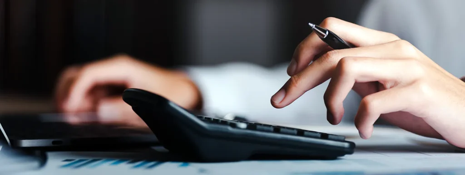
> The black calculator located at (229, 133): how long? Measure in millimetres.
About 156 millimetres.
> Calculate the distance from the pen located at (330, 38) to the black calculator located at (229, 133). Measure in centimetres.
About 16.9 centimetres.
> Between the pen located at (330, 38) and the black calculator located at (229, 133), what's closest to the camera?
The black calculator.
